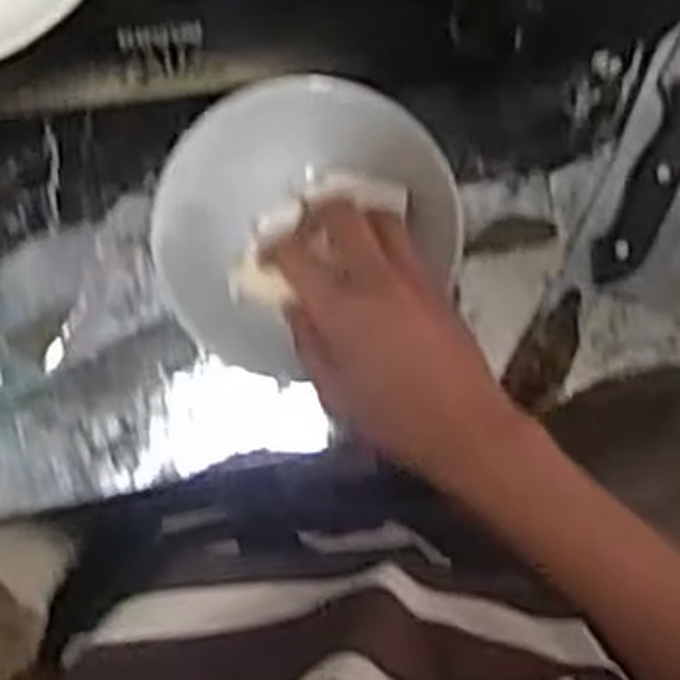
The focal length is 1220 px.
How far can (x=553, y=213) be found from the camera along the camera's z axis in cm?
69.5

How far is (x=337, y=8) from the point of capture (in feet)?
2.28

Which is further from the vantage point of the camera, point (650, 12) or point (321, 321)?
point (650, 12)

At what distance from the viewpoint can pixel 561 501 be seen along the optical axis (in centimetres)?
53.9

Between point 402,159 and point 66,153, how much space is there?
195 mm

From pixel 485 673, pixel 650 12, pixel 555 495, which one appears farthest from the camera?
pixel 650 12

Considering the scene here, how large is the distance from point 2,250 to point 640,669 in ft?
1.35

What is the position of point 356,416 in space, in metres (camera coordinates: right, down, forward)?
(0.008, 0.035, 0.575)

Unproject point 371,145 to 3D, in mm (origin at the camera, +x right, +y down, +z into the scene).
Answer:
(17, -102, 641)

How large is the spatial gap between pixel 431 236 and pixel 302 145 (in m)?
0.08

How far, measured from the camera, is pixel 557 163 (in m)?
0.69

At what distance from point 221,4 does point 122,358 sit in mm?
209

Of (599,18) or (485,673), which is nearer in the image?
(485,673)

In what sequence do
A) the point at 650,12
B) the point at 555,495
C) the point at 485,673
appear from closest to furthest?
the point at 485,673 → the point at 555,495 → the point at 650,12

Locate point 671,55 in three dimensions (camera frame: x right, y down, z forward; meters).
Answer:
(0.189, -0.163, 0.681)

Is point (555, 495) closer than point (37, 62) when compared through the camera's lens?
Yes

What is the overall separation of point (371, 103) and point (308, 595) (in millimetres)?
265

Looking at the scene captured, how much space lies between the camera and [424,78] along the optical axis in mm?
693

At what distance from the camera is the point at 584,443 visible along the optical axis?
1711mm

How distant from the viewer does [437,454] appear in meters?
0.55

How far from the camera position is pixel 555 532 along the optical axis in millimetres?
539

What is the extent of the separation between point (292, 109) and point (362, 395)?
0.17 m

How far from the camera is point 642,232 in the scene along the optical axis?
0.68 m
